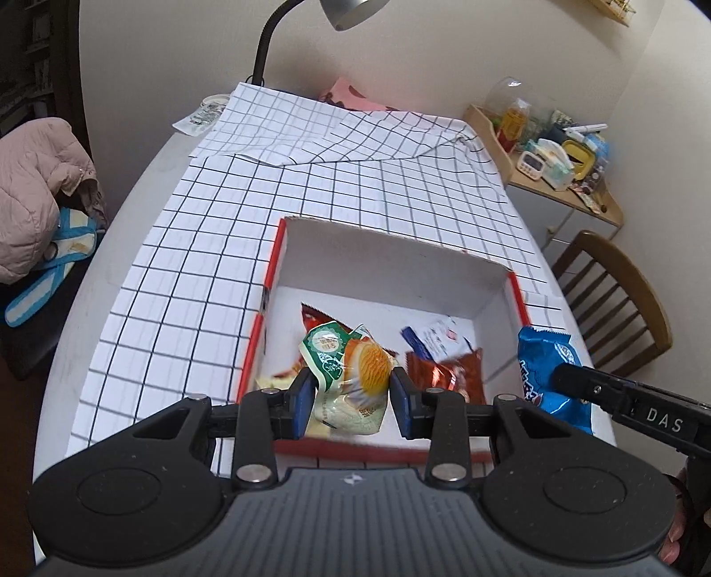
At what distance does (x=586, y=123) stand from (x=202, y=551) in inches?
56.21

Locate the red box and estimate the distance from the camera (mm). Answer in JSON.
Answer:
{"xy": [400, 266], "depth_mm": 383}

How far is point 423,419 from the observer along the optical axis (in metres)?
0.098

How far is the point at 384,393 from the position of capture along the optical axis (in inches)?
5.56

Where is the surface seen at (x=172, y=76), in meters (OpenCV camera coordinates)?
(-0.526, -0.645, 0.708)

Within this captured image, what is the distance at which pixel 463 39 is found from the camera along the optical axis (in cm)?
71.3

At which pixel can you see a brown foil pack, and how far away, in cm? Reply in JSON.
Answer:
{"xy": [445, 373], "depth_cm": 32.9}

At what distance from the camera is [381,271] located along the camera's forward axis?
1.274ft

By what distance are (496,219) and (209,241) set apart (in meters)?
0.558

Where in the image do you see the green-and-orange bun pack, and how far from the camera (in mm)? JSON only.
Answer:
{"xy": [351, 377], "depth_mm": 139}

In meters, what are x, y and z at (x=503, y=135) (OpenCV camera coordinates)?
(0.420, -0.448, 0.781)

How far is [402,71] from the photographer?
807mm

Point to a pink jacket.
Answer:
(31, 191)

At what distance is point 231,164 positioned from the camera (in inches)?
20.99

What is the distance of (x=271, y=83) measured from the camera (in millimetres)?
801

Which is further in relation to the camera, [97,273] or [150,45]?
[150,45]

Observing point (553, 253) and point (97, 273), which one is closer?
point (97, 273)

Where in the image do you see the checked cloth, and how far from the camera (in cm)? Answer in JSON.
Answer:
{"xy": [311, 178], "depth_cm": 56.8}

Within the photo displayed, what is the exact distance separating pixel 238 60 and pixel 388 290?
2.646 ft

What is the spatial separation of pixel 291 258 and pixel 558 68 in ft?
3.617

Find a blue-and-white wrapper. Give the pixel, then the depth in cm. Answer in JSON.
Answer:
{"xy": [433, 340], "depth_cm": 41.4}

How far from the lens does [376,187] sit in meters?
0.603
